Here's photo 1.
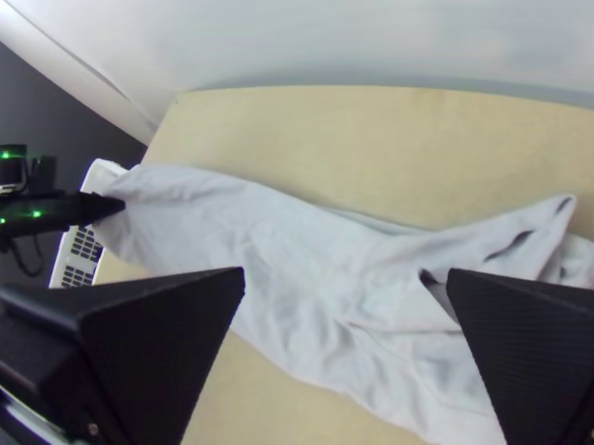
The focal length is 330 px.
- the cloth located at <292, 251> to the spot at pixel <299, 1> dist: 30.2 cm
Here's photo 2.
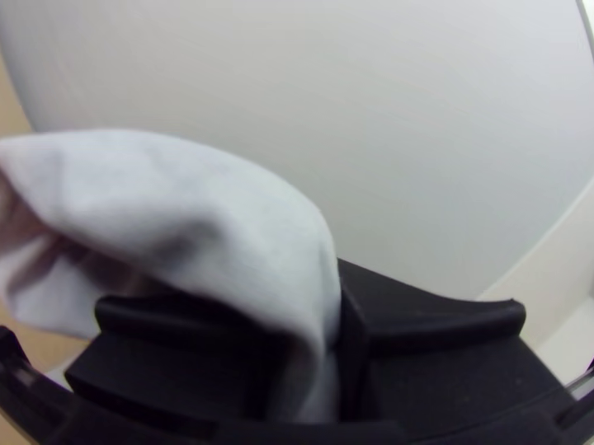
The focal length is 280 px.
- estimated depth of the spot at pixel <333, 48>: 35.4 cm
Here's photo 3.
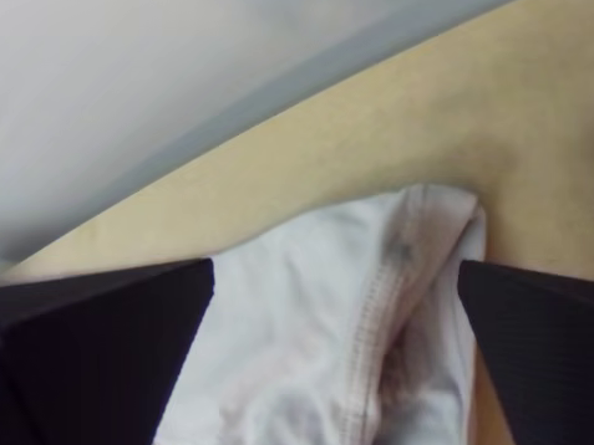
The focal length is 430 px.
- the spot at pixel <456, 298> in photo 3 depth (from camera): 15.9 cm
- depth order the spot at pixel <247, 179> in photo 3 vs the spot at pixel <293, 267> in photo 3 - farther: The spot at pixel <247, 179> in photo 3
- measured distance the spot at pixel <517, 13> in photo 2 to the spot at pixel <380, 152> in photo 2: 45.6 cm
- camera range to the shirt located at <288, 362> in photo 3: 19.4 cm
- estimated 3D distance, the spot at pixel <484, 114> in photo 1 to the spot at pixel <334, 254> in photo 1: 22.1 cm
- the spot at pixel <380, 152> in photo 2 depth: 43.7 cm
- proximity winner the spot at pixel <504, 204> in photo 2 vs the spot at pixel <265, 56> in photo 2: The spot at pixel <265, 56> in photo 2
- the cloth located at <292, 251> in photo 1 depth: 36.1 cm
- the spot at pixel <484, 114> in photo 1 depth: 29.5 cm
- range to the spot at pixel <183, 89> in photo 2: 35.5 cm
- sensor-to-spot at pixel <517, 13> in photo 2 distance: 32.4 cm
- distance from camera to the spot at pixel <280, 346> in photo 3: 19.7 cm
